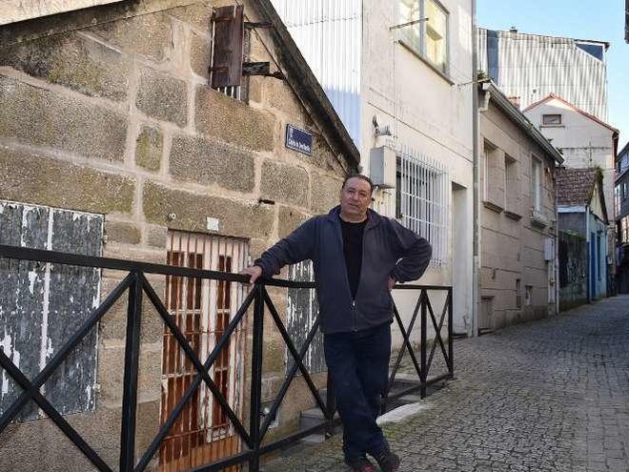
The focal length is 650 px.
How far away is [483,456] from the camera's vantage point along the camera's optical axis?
4.26 meters

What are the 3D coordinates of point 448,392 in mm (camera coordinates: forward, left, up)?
(6473, -1346, -1570)

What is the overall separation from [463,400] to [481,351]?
12.4 ft

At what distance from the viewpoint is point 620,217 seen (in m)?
44.4

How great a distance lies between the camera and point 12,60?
11.6 feet

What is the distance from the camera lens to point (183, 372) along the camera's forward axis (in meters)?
4.84

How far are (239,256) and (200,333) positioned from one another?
0.95 metres

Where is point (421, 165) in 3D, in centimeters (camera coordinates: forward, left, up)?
(1002, -167, 110)

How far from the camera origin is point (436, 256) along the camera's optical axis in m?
10.3

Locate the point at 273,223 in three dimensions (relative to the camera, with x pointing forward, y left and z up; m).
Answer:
(5.65, 0.35, 0.11)

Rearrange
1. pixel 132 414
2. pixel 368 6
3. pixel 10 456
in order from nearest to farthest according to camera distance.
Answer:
pixel 132 414 → pixel 10 456 → pixel 368 6

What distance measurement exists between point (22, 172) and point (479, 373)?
5.81m

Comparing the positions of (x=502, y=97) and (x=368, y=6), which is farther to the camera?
(x=502, y=97)

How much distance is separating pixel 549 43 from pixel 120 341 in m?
30.9

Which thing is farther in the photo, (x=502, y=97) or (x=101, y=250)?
(x=502, y=97)

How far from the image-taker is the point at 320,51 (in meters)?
8.49

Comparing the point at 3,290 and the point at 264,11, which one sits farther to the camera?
the point at 264,11

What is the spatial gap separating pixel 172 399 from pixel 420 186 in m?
6.40

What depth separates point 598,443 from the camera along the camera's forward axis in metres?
4.63

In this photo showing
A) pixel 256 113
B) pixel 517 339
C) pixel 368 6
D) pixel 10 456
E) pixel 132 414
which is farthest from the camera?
pixel 517 339

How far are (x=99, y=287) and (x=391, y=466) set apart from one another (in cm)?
209

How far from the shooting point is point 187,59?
4.73 m

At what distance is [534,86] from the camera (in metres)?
31.4
